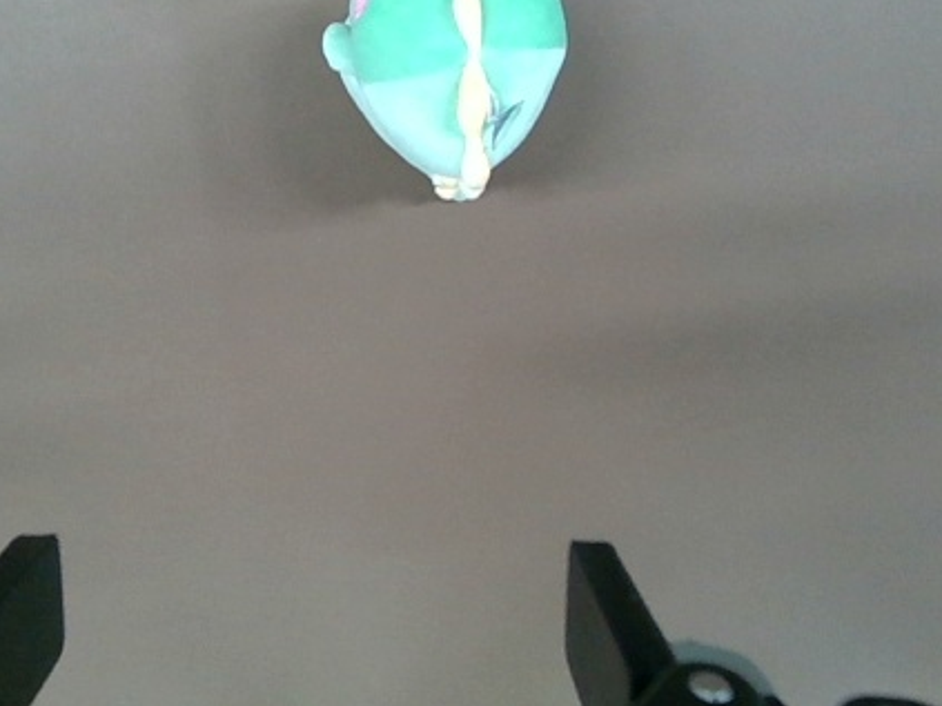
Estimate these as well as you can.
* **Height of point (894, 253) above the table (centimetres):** 0.0
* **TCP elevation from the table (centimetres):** 42.4
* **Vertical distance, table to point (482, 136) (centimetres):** 17.7
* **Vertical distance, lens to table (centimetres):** 57.2
